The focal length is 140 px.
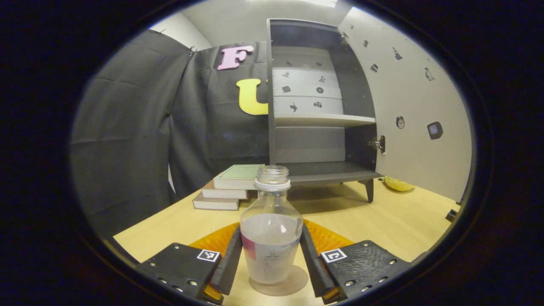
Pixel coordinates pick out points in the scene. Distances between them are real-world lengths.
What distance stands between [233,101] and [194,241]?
890 mm

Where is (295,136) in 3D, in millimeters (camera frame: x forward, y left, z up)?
(651, -117, 102)

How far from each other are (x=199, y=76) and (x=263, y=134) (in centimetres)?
78.5

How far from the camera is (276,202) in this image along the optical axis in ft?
0.35

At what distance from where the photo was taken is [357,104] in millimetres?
482

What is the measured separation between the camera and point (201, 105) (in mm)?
818

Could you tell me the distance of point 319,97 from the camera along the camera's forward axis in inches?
25.00

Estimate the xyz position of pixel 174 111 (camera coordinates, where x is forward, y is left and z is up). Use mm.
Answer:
(786, 729, 376)

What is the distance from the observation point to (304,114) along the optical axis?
0.37 metres

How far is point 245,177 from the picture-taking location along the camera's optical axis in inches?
18.96

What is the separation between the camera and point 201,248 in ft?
0.24

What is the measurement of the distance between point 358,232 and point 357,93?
60.3 cm

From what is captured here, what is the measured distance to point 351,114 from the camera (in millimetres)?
552

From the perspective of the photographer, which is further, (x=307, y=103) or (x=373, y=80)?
(x=307, y=103)

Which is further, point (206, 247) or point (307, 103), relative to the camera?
point (307, 103)

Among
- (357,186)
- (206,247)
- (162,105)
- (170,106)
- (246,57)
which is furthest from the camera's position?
(246,57)

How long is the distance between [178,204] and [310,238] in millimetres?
569

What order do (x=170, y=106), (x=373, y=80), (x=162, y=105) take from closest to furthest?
(x=373, y=80) → (x=162, y=105) → (x=170, y=106)

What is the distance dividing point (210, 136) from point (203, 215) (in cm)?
61.3

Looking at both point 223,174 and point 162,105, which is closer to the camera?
point 223,174

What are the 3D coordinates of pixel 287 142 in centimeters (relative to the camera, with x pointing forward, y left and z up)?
(65.5, -8.2, 7.1)

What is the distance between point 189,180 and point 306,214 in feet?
2.67

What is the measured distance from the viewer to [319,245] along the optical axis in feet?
0.26
